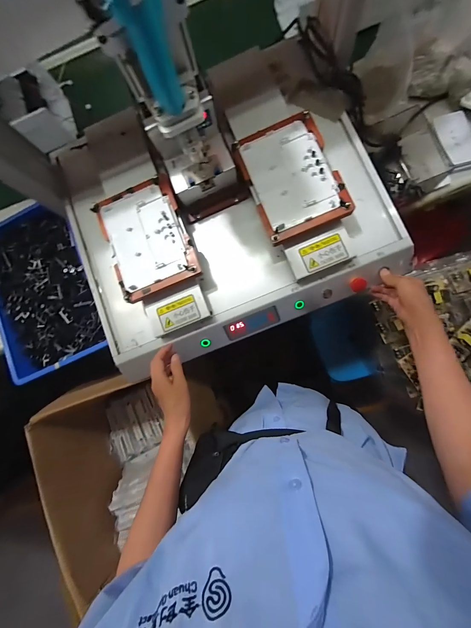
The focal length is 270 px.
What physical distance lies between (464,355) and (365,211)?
1.495 feet

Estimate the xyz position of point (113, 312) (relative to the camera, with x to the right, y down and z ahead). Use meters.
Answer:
(-0.268, -0.004, 0.601)

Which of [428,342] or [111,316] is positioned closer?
[428,342]

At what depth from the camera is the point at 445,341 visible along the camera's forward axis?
423 mm

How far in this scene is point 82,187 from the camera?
66.7 centimetres

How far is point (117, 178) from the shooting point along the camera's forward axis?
598mm

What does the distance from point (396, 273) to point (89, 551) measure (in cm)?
96.5

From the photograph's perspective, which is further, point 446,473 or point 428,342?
point 428,342

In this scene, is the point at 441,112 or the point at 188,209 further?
the point at 441,112

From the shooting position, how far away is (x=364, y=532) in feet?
0.658

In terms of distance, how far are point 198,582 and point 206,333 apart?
0.409 metres

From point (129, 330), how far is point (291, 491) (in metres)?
0.463

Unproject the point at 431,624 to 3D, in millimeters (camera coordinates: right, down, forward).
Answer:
(115, 182, 161)

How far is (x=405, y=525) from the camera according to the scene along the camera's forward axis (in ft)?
0.655

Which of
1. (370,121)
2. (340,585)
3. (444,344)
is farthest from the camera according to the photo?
(370,121)

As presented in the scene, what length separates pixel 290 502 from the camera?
228 millimetres

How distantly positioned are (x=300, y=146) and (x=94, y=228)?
0.474 metres

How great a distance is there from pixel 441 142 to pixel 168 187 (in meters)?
0.663

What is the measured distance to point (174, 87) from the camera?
0.330m

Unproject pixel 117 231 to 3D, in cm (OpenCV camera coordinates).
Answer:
(-23.5, -16.4, 54.4)

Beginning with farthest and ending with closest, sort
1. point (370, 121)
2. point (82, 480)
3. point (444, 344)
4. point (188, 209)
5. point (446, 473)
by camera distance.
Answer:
1. point (82, 480)
2. point (370, 121)
3. point (188, 209)
4. point (444, 344)
5. point (446, 473)

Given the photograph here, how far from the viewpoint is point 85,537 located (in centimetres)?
68.3

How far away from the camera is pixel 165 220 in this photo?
0.535 meters
